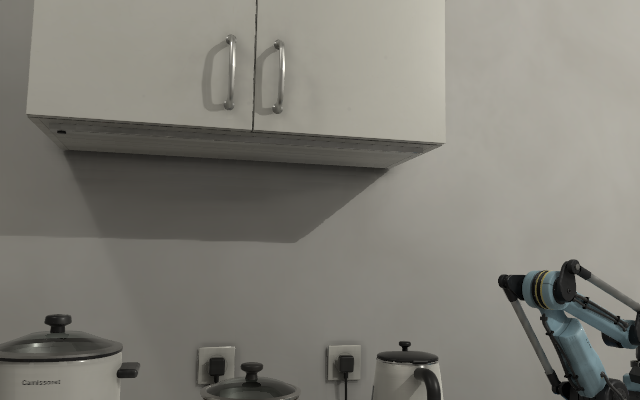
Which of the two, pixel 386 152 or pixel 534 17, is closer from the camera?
pixel 386 152

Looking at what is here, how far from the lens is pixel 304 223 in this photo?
1471 millimetres

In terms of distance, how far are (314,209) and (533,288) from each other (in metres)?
0.60

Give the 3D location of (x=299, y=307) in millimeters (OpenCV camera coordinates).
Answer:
(-50, 263, 1447)

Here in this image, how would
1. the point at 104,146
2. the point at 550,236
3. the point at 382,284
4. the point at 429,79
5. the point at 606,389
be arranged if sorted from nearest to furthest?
the point at 606,389, the point at 429,79, the point at 104,146, the point at 382,284, the point at 550,236

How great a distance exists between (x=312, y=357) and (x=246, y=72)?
710 millimetres

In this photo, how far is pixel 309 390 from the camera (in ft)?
4.70

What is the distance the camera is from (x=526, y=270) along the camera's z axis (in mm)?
1601

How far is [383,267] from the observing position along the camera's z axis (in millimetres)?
1508

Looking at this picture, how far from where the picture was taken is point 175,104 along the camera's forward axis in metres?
1.10

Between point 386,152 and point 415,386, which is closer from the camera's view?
point 415,386

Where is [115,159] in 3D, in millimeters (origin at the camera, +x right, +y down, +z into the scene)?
(-478, -95, 1382)

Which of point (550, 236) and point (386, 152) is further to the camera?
point (550, 236)

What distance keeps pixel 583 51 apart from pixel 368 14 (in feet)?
2.75

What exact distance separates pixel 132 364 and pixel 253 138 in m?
0.48

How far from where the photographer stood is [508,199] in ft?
5.28

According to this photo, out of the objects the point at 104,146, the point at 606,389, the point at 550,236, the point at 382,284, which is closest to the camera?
the point at 606,389

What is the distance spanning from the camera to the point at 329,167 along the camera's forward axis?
1.50 meters

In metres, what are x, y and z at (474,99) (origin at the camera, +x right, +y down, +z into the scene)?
(0.423, -0.275, 1.617)

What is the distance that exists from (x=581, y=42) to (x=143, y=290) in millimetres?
1389

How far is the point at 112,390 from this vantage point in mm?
965

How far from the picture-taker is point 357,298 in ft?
4.87

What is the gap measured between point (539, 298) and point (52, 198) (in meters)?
1.05
